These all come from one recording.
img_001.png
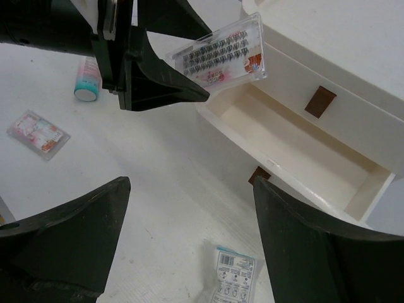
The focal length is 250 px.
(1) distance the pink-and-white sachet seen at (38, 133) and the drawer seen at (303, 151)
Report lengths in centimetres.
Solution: 49.2 cm
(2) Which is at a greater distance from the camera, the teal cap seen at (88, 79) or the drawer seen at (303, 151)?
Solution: the teal cap
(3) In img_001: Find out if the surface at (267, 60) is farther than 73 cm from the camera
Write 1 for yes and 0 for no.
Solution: 0
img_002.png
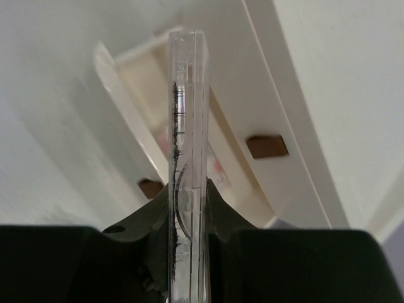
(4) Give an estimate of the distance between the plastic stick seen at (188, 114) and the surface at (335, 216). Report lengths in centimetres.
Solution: 19.1 cm
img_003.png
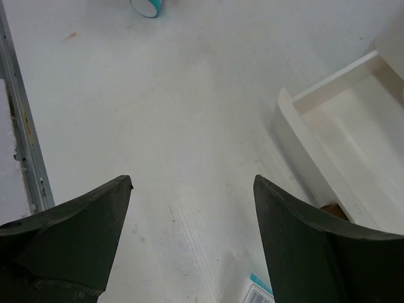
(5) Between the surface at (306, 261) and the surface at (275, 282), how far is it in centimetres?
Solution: 3.9 cm
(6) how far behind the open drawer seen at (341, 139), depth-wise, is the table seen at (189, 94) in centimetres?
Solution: 5.0 cm
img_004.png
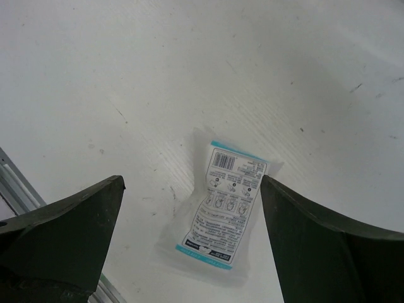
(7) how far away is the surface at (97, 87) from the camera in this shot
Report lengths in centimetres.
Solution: 29.9 cm
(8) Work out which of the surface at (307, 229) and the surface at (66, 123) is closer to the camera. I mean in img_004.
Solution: the surface at (307, 229)
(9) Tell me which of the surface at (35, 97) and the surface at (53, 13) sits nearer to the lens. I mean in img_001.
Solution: the surface at (53, 13)
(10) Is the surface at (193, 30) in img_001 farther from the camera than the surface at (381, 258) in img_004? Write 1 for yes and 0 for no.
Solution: 1
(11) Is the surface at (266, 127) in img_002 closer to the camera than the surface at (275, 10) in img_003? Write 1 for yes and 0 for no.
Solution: 1
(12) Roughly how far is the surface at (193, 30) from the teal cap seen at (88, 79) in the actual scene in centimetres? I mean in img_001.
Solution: 33.9 cm
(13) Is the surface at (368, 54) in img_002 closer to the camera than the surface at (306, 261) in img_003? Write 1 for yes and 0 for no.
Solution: 0
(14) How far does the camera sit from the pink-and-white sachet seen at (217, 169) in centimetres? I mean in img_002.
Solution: 31.2 cm
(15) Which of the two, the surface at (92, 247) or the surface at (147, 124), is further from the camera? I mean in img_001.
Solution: the surface at (147, 124)
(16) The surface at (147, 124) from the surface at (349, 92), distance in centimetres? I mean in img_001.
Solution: 36.4 cm
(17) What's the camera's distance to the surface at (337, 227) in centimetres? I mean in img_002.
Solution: 22.9 cm
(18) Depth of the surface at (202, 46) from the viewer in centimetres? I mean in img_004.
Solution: 27.7 cm
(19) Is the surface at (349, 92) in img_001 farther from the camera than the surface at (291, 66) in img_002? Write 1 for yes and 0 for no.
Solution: 1
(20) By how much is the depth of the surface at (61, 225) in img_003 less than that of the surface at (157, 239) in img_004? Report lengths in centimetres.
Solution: 22.1 cm
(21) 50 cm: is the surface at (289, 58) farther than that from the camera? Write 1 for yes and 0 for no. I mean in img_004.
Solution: 0
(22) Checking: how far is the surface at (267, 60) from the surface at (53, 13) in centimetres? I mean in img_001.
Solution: 21.9 cm
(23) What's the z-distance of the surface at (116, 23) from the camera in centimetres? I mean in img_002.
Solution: 32.5 cm
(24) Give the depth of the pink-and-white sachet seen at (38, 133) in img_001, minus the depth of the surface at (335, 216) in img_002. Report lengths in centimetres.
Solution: 26.6 cm
